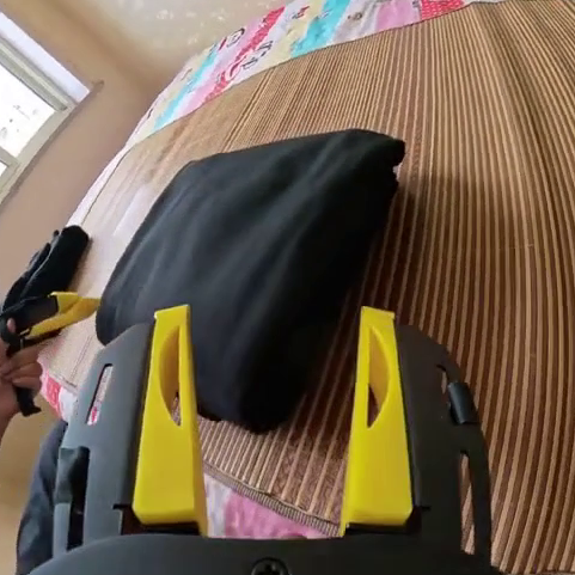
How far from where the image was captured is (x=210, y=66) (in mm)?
1176

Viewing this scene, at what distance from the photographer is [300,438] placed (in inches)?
9.58

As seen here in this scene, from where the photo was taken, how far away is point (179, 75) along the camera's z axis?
1.467 meters

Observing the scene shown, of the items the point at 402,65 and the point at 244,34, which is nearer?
the point at 402,65

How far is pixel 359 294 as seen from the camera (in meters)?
0.286

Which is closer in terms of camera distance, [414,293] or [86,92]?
[414,293]

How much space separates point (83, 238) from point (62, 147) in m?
1.027

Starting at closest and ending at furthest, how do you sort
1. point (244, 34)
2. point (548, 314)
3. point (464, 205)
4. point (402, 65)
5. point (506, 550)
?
point (506, 550), point (548, 314), point (464, 205), point (402, 65), point (244, 34)

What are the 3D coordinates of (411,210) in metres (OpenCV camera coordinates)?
(0.117, -0.073, 0.304)

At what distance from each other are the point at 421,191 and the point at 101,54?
216.3cm

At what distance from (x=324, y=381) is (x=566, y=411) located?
0.177 m

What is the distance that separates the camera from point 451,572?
0.040m

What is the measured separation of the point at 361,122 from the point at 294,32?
0.686 meters

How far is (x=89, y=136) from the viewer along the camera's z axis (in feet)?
5.062

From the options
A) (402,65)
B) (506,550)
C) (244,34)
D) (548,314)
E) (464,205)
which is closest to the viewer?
(506,550)

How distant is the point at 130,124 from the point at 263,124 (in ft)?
5.099

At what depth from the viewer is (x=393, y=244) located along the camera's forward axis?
0.972 ft

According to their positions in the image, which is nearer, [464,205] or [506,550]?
[506,550]

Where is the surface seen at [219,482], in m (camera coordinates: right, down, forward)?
(-0.058, 0.167, 0.255)

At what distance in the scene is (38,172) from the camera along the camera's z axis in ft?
4.473

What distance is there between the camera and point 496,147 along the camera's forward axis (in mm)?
286

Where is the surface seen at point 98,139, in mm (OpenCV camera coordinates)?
(-1014, -833, 1580)

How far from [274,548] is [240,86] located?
0.946 meters
